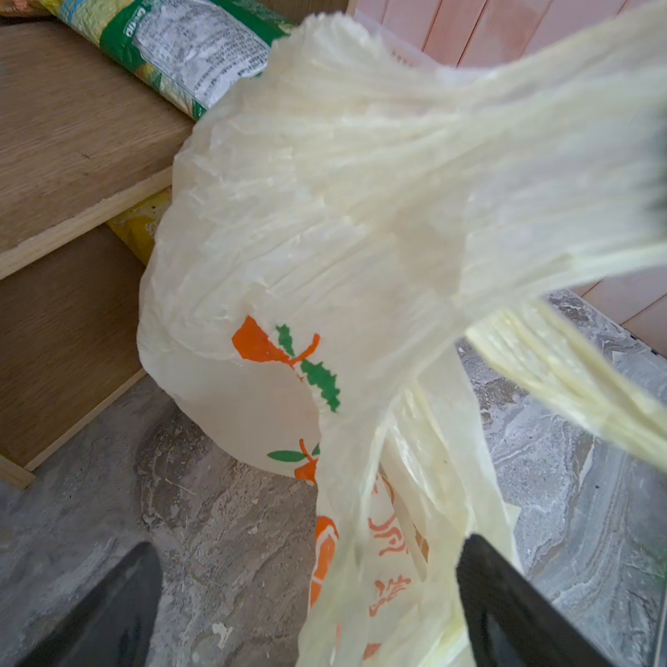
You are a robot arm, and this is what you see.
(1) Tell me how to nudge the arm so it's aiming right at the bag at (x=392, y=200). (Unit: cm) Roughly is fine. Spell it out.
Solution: Right two centimetres; up eight centimetres
